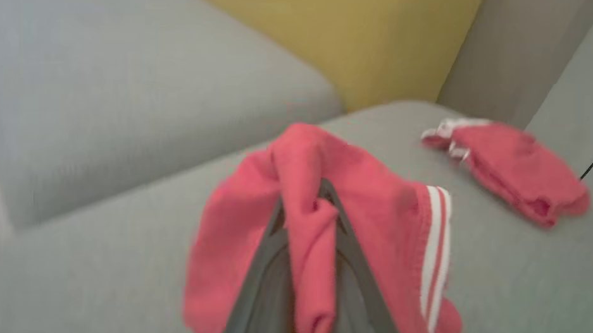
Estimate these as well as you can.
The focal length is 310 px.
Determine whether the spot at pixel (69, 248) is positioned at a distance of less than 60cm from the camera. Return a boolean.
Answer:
True
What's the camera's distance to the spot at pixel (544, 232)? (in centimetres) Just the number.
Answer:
32.2
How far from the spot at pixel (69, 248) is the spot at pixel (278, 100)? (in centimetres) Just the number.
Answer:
38.0
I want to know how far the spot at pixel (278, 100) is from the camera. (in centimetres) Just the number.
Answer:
54.6
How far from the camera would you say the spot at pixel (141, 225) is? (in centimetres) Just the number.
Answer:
27.1
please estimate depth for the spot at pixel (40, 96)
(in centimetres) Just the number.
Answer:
44.5
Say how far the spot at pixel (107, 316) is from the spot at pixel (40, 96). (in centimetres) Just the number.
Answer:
39.6
